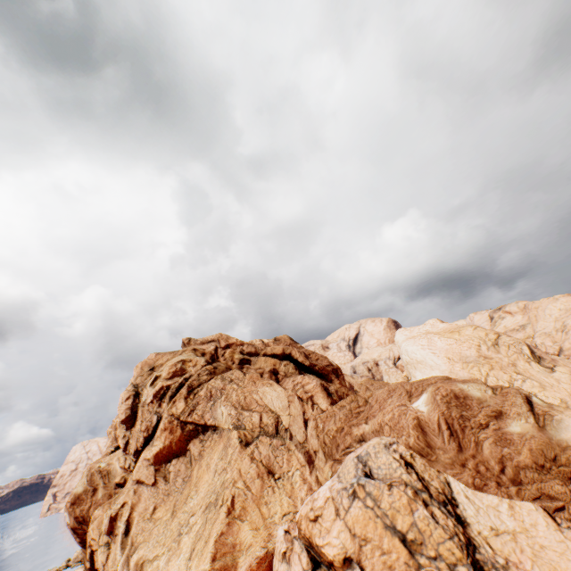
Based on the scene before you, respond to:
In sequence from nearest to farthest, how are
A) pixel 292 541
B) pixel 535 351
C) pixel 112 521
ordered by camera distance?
pixel 292 541, pixel 112 521, pixel 535 351

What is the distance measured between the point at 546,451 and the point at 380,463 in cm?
1135

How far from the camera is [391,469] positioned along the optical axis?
813 inches

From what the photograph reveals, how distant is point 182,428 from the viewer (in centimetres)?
2852

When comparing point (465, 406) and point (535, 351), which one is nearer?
point (465, 406)

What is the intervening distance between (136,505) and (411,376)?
3188cm

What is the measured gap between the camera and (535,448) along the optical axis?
794 inches

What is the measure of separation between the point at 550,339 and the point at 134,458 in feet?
244

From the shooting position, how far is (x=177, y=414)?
2906 centimetres

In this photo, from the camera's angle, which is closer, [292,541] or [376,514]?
[376,514]

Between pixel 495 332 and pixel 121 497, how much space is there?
41064 mm

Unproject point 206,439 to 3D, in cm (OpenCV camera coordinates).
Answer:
(-794, 1547, 2870)

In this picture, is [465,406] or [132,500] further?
[132,500]

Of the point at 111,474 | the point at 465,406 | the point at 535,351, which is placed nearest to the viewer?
the point at 465,406

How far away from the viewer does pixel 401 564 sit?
55.9ft

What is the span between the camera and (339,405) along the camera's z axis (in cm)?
3278

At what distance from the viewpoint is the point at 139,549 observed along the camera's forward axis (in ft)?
73.1

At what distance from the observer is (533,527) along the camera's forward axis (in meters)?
17.8

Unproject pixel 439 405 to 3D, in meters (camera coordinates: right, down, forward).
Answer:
(12.34, 9.62, 22.89)

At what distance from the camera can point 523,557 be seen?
16.7 meters

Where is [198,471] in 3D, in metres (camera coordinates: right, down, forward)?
(-8.02, 17.15, 26.33)

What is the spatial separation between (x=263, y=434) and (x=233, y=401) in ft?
15.5

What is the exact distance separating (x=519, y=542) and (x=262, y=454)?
61.3 ft
